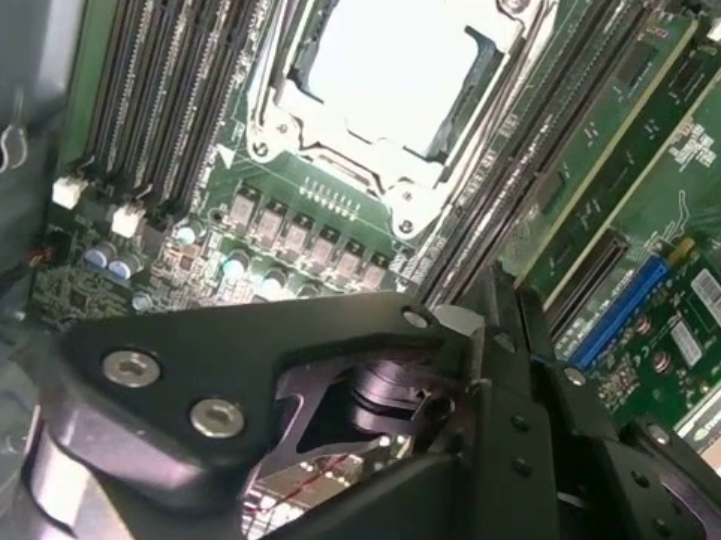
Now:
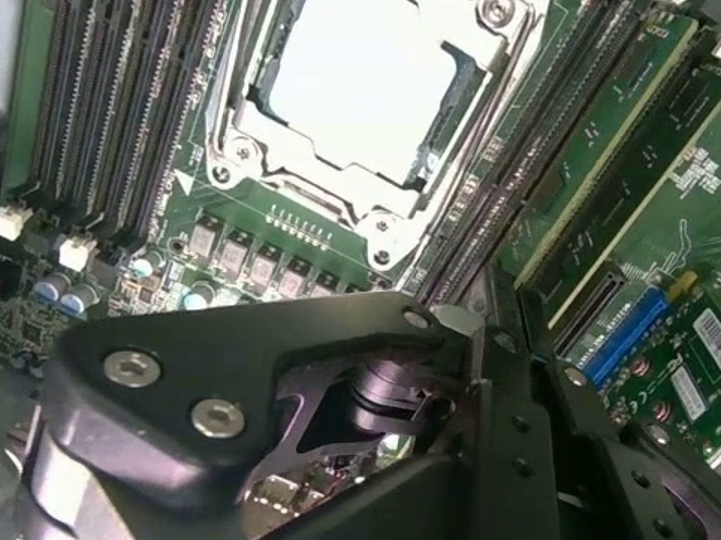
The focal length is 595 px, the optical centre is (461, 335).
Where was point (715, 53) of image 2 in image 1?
[710, 35]
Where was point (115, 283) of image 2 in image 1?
[158, 252]
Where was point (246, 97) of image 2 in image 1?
[286, 77]
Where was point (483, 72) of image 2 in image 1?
[502, 54]
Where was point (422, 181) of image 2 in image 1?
[444, 155]
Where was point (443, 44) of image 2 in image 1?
[466, 28]
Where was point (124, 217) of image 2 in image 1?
[170, 189]
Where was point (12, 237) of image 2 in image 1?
[70, 205]
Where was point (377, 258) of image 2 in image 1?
[401, 227]
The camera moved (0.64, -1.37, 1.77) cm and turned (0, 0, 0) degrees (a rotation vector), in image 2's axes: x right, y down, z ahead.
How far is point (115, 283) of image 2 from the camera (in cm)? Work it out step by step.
In image 1: (158, 252)
Lens distortion: small
Corrected for the turn = (158, 252) rotated by (0, 0, 0) degrees = (158, 252)
Parallax in x = 158 - 115 = 43 px
Pixels from centre = 158 - 461 = -303 px
Depth = (focal length * move right - pixels from centre * move ahead) / parallax = (595 * 0.64 - (-303) * 1.77) / 43 = (380.8 - (-536.31)) / 43 = 917.11 / 43 = 21.3 cm
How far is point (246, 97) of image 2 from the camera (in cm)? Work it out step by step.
In image 1: (286, 77)
Lens distortion: small
Corrected for the turn = (286, 77) rotated by (0, 0, 0) degrees = (286, 77)
Parallax in x = 286 - 246 = 40 px
Pixels from centre = 286 - 461 = -175 px
Depth = (focal length * move right - pixels from centre * move ahead) / parallax = (595 * 0.64 - (-175) * 1.77) / 40 = (380.8 - (-309.75)) / 40 = 690.55 / 40 = 17.3 cm
